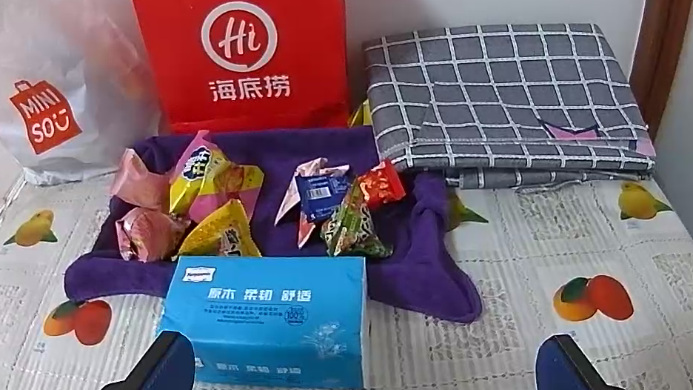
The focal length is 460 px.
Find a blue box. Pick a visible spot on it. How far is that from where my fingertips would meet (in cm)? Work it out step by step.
Where the fingertips would meet: pixel (370, 338), depth: about 12.9 cm
Blue box: pixel (264, 321), depth: about 30.9 cm
Ahead = object depth - fingertip depth = 30.9 - 12.9 = 18.0 cm
Right of the fingertips: about -7.2 cm
Down from the fingertips: about 4.0 cm
Total distance = sqrt(ahead^2 + right^2 + down^2) = sqrt(18.0^2 + (-7.2)^2 + 4.0^2) = 19.8 cm
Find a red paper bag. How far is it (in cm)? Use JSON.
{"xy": [239, 6], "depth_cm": 42.9}
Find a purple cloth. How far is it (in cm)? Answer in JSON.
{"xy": [420, 277], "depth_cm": 37.0}
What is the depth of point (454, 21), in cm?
57.3
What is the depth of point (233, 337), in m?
0.300
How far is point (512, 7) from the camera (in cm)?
55.8
